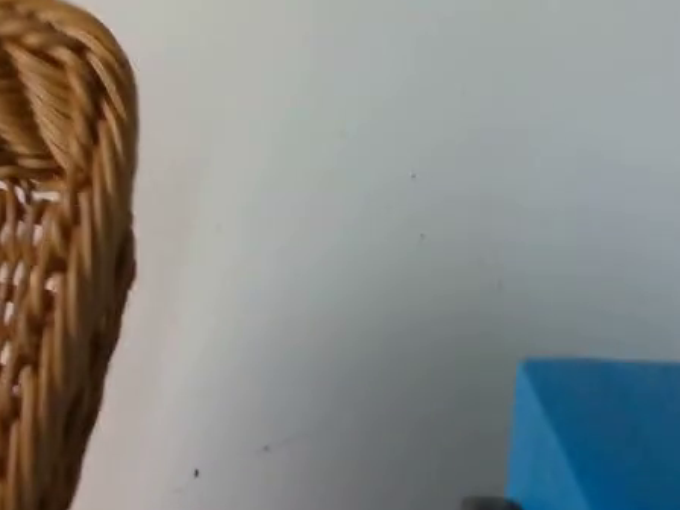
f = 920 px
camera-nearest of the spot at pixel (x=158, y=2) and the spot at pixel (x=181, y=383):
the spot at pixel (x=181, y=383)
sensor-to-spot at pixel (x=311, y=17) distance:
17.4 inches
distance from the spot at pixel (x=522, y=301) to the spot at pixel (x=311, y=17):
6.6 inches
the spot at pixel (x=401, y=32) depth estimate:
17.0 inches
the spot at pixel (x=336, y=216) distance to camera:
16.2 inches
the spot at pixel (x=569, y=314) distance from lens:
15.0 inches
